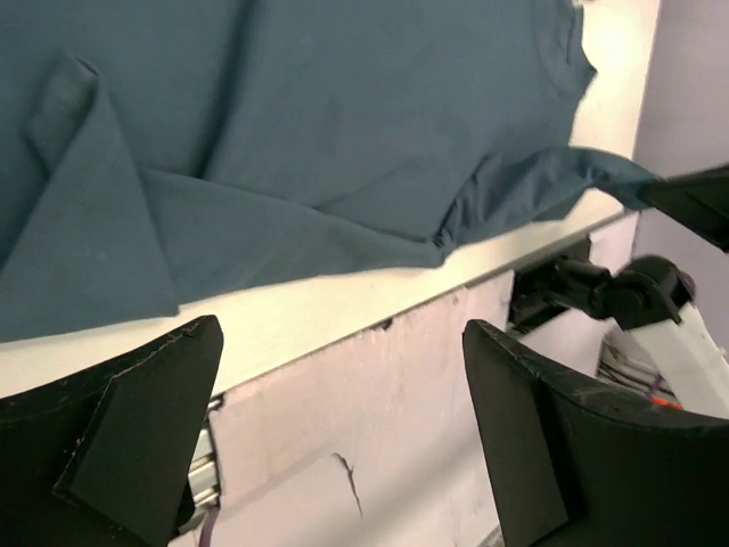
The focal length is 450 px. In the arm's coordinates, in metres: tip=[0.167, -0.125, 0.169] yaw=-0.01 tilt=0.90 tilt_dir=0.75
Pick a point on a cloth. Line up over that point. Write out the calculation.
Cloth: at (198, 148)
Where the gripper would land: (186, 255)
Error right in the image ≈ 0.023 m
Error up in the image ≈ 0.055 m
Image right, in the arm's axes = (cos(yaw), sin(yaw)) = (cos(-0.01), sin(-0.01)) = (1.000, -0.010)
Image up, in the arm's axes = (-sin(yaw), cos(yaw)) = (0.010, 1.000)
Move = error right × image right + error up × image up = 0.023 × (1.000, -0.010) + 0.055 × (0.010, 1.000) = (0.024, 0.055) m
Target = tip + move = (0.167, -0.125) + (0.024, 0.055) = (0.191, -0.070) m
Length of the move = √(0.024² + 0.055²) = 0.060 m
Already lined up (within 0.02 m)? 0.060 ≥ 0.02, so no
